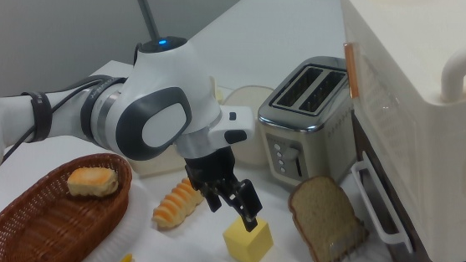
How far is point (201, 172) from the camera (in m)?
0.78
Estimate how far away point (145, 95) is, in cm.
65.9
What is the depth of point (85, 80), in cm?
74.2
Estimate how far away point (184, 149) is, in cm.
74.9
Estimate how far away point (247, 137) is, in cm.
74.9
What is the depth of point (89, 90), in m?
0.71
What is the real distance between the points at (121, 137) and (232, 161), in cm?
21.3
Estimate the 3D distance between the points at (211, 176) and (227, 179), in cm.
2.9
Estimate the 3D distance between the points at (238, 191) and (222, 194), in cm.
4.4
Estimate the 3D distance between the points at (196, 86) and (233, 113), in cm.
9.1
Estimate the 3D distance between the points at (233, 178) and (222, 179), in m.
0.02
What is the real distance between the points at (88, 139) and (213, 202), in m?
0.27
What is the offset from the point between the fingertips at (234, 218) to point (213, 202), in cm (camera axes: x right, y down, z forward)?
-3.7, -2.2, 2.1
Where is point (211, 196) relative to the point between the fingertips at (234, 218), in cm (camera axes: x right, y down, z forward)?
-4.1, -3.4, 1.5
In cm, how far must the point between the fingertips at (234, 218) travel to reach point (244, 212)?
7.3
